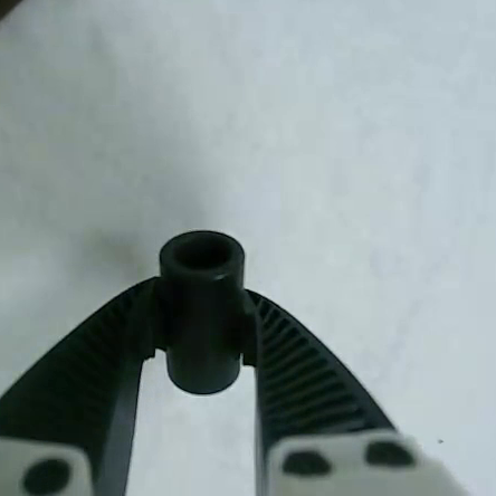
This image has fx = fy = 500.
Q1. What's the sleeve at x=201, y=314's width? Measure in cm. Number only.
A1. 2.2

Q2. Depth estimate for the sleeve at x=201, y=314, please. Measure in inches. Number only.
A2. 4.6

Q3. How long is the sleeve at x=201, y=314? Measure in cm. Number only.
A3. 4.2

